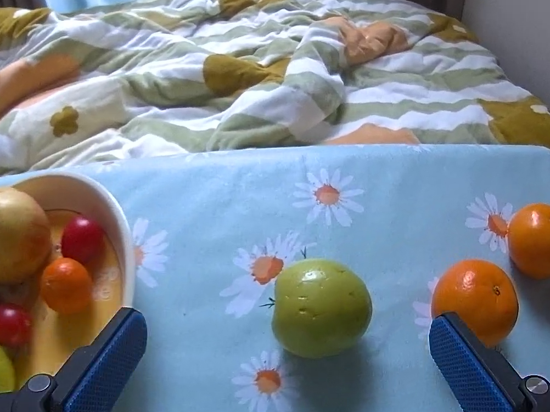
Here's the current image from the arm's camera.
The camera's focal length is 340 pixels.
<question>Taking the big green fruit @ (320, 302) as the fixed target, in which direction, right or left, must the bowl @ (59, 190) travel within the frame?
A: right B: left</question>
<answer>A</answer>
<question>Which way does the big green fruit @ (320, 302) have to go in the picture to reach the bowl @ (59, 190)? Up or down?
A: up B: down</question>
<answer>A</answer>
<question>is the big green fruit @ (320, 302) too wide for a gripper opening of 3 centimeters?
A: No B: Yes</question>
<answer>B</answer>
